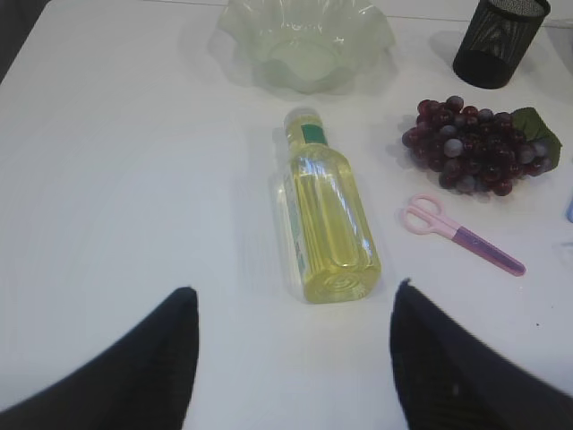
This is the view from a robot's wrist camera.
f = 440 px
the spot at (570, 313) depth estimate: 0.394 metres
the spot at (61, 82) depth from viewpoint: 0.533 metres
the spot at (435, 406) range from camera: 0.090 metres
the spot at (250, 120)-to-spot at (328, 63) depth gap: 0.082 metres
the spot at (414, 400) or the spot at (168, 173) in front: the spot at (414, 400)
